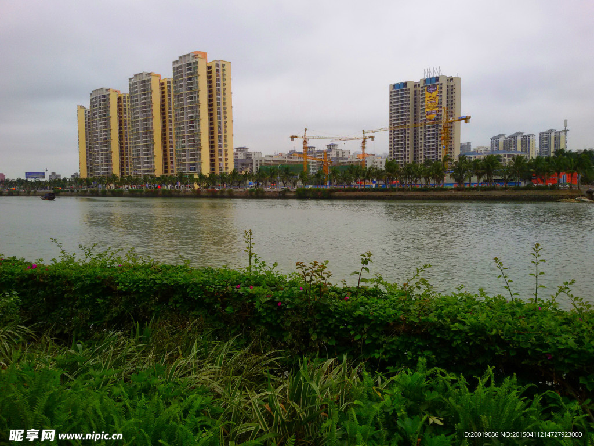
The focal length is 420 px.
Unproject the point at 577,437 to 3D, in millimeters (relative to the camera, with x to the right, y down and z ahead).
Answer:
(1640, 1253, 2471)

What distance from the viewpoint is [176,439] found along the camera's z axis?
2221mm

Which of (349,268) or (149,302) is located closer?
(149,302)

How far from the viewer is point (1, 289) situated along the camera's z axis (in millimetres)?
5652

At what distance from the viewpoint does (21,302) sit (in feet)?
17.2

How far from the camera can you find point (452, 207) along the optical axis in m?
49.7

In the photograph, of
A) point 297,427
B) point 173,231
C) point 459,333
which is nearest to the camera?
point 297,427

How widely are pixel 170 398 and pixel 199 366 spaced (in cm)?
96

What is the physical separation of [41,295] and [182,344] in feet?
8.12

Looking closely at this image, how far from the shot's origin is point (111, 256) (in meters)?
7.08

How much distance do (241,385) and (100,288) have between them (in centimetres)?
260

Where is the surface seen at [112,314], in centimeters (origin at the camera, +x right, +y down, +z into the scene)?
(-216, 107, 494)

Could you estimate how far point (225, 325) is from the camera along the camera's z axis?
4449 mm

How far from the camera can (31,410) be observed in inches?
90.8

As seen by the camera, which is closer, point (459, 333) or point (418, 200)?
point (459, 333)

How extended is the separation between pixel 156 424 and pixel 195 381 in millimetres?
943

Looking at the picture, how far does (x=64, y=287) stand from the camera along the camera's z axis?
5.24 metres

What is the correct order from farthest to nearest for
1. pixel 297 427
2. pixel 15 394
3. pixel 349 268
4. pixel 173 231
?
pixel 173 231 → pixel 349 268 → pixel 297 427 → pixel 15 394

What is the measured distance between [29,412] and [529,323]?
11.2 feet

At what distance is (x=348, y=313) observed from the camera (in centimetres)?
384

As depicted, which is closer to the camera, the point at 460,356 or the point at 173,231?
the point at 460,356

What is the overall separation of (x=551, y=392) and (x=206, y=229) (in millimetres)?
25028

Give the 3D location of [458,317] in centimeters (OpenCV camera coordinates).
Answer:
(132, 77, 344)
